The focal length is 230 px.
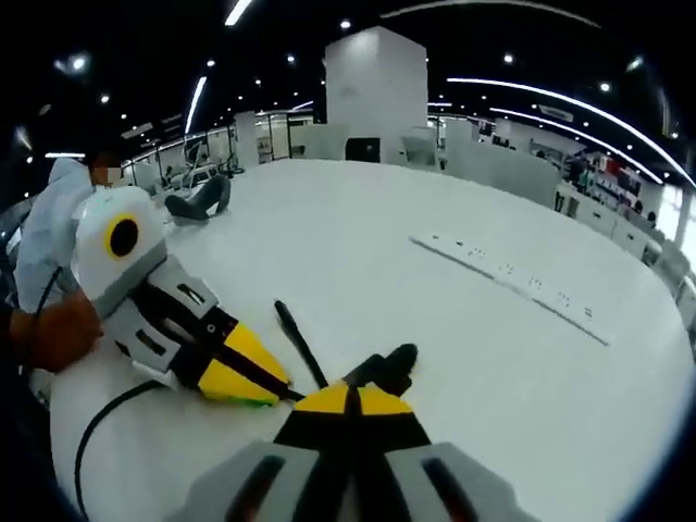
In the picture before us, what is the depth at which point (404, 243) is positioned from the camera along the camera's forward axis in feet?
0.959

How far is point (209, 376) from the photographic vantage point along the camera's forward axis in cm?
10.2

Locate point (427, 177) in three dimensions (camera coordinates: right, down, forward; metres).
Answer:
(0.263, -0.333, 0.695)

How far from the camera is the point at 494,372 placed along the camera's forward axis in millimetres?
128

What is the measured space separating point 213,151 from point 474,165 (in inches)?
241.14

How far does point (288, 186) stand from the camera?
623 millimetres

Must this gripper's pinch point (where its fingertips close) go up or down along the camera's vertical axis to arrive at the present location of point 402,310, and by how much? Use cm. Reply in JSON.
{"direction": "up", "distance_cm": 2.6}

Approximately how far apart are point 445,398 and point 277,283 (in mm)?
188

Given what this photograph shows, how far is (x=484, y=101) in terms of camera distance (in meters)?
3.678

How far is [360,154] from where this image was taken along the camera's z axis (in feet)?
7.544

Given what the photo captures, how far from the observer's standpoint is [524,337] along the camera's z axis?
0.485ft

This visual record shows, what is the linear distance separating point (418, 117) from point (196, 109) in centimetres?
515.2

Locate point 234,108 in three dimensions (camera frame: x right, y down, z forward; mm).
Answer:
(-2980, -4286, 4078)

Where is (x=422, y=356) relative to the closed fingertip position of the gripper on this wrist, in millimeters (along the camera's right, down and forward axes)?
(39, 2, 21)

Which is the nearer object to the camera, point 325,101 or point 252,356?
point 252,356

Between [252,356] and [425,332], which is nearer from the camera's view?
[252,356]

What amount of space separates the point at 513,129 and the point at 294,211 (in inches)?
263.39

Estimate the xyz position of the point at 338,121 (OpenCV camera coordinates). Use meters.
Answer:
(-0.161, -2.058, 2.530)

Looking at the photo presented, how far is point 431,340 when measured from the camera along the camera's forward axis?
0.525ft

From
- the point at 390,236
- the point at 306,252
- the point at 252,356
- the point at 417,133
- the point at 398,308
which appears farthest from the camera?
the point at 417,133

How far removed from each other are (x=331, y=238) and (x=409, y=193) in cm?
30.1

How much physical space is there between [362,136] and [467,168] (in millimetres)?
2093

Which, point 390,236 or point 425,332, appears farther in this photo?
point 390,236

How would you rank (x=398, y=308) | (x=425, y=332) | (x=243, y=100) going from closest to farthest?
(x=425, y=332), (x=398, y=308), (x=243, y=100)

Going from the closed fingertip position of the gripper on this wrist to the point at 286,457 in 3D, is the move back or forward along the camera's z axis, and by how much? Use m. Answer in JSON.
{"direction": "back", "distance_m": 0.081}

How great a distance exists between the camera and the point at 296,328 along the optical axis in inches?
6.52

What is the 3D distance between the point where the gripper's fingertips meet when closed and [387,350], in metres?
0.032
